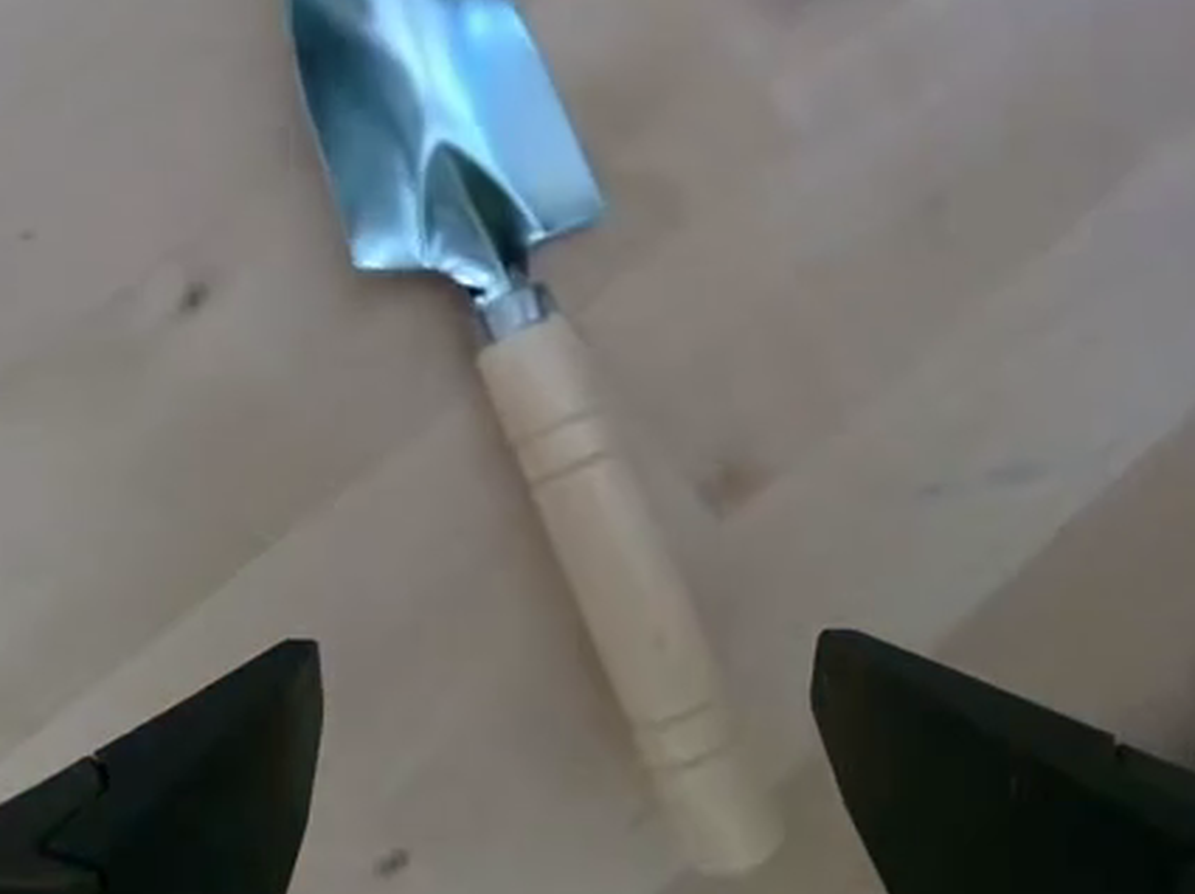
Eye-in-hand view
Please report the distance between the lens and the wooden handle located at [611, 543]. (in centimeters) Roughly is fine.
16 centimeters.

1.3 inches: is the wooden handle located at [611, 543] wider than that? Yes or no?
No.

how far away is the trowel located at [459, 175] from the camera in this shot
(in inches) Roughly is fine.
6 inches.

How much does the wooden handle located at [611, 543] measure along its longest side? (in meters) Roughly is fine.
0.11 meters.

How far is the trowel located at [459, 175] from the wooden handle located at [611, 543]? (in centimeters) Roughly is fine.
7 centimeters.

